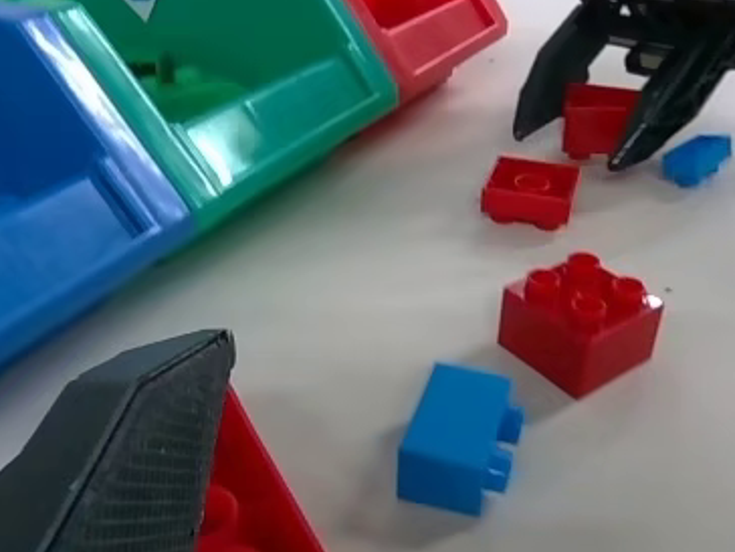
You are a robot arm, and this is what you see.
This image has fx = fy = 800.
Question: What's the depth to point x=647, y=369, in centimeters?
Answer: Roughly 21.1 cm.

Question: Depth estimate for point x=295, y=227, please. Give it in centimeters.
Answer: Close to 28.2 cm.

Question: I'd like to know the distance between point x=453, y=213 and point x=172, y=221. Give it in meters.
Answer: approx 0.110 m

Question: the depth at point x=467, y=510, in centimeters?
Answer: I'd estimate 16.8 cm.

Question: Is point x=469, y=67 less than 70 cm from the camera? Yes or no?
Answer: Yes

